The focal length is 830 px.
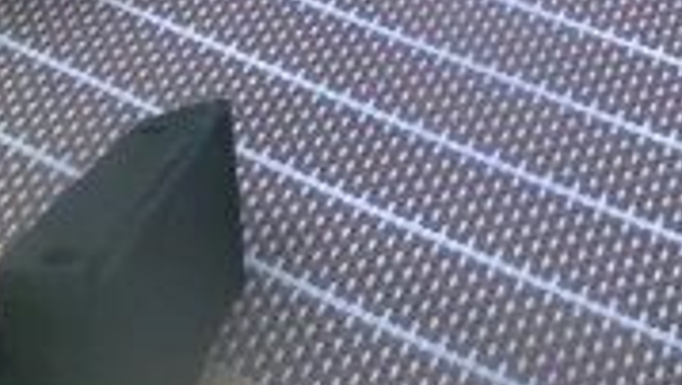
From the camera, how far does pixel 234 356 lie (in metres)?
0.106

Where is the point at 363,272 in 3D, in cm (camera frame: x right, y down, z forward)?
(0.3, 1.0, 10.7)

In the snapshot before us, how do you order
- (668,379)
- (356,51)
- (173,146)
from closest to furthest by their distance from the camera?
1. (173,146)
2. (668,379)
3. (356,51)

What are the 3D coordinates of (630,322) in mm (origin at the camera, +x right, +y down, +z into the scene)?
(36, 16, 100)

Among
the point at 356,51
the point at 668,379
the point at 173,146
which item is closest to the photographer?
the point at 173,146

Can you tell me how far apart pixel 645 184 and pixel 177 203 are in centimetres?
6.5

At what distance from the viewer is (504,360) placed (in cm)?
10.1

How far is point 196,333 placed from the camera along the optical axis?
0.079 meters

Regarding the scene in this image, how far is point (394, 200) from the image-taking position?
0.363 feet

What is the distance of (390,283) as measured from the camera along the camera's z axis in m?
0.106

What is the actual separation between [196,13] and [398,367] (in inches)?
2.42

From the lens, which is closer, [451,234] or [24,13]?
[451,234]

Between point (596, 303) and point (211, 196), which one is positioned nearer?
point (211, 196)

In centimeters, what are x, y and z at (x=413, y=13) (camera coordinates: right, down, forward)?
(1.1, -2.7, 12.2)

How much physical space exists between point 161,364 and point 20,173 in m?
0.059

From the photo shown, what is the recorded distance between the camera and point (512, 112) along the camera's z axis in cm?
11.4

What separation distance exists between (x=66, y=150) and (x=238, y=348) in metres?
0.038

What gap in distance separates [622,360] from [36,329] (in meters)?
0.067

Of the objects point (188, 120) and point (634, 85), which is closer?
point (188, 120)

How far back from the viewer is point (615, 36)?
0.116m

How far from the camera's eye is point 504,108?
0.114 meters

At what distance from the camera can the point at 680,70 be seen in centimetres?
11.3

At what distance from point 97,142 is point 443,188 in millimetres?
49
